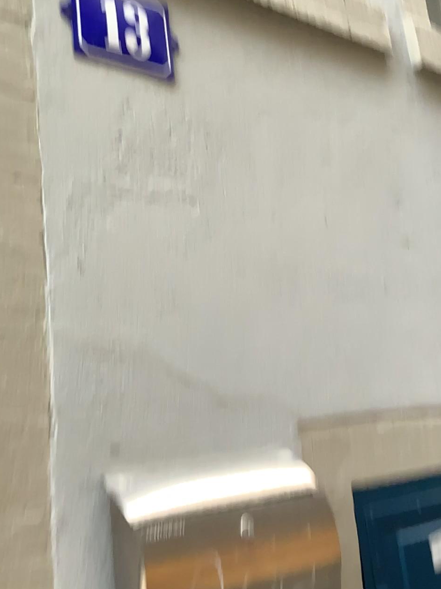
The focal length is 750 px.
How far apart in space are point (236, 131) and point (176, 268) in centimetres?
34

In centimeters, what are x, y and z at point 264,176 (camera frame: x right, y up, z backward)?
(9, 24, -150)

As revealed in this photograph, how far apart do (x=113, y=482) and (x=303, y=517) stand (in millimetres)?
317

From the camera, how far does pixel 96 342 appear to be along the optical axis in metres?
1.17

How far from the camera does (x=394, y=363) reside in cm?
163

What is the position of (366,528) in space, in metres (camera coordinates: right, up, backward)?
(0.28, -0.45, -1.46)

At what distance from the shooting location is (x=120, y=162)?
129 centimetres

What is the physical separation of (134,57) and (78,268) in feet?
1.37

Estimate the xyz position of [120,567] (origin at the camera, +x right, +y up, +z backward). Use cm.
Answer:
(-14, -39, -112)

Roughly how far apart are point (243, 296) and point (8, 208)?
0.46 m

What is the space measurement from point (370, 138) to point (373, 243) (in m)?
0.27

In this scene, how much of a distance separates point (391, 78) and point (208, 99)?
64 cm

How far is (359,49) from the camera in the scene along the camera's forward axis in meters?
1.79

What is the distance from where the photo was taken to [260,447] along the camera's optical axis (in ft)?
4.36

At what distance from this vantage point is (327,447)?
56.5 inches

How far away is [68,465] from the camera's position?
1099mm

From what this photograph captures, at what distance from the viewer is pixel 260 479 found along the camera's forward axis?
1.23 m

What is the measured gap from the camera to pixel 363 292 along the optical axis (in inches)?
63.3
